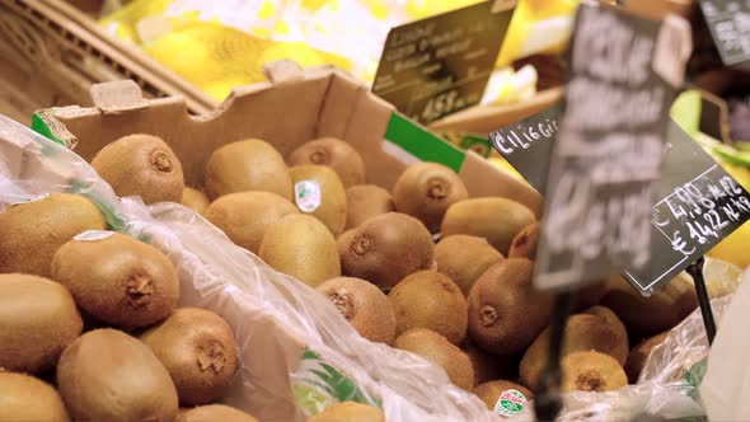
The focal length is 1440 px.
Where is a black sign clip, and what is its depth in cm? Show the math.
Pixel: (703, 298)
Opposite edges: (695, 261), (712, 343)
Size in pixels = √((712 − 695)² + (343 − 261)²) = 84 px
Physical size ≈ 4.6 cm
Distance = focal length × physical size ÷ size in pixels = 1440 × 4.6 ÷ 84 = 78.9 cm
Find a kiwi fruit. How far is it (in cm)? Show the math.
Pixel: (117, 279)
Opposite edges: (55, 254), (176, 301)
Size in pixels = √((176 − 55)² + (301 − 254)²) = 130 px
Physical size ≈ 6.3 cm
Distance = focal length × physical size ÷ size in pixels = 1440 × 6.3 ÷ 130 = 69.8 cm
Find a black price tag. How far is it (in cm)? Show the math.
Pixel: (608, 146)
Opposite edges: (577, 286), (633, 17)
Size in pixels = √((633 − 577)² + (286 − 17)²) = 275 px
Physical size ≈ 11.0 cm
Distance = focal length × physical size ÷ size in pixels = 1440 × 11.0 ÷ 275 = 57.6 cm
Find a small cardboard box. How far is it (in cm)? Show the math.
Pixel: (277, 126)
Opposite edges: (41, 111), (540, 198)
Size in pixels = √((540 − 41)² + (198 − 111)²) = 507 px
Physical size ≈ 34.9 cm
Distance = focal length × physical size ÷ size in pixels = 1440 × 34.9 ÷ 507 = 99.1 cm
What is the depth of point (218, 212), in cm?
84.3
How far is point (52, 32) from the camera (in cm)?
101.8
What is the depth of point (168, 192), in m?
0.812
